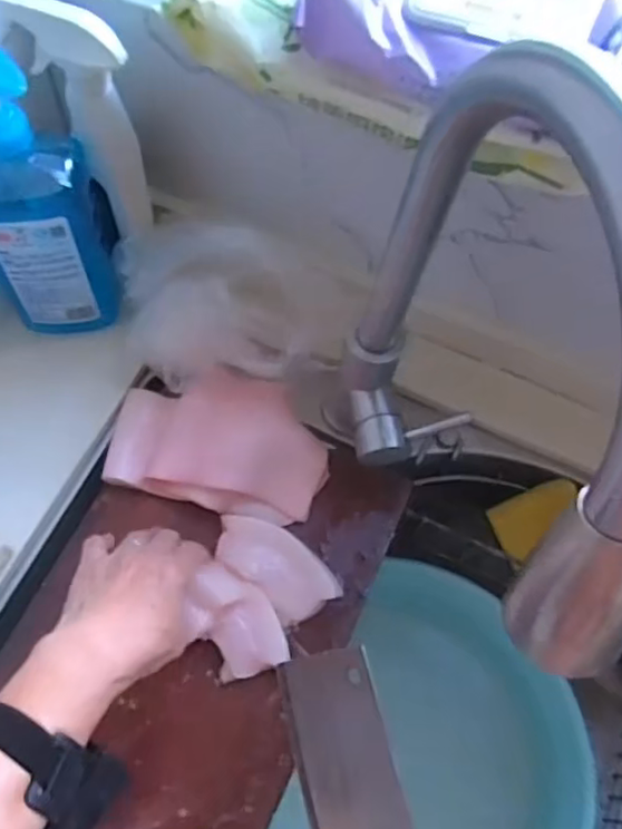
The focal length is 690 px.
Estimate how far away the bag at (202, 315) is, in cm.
56.7
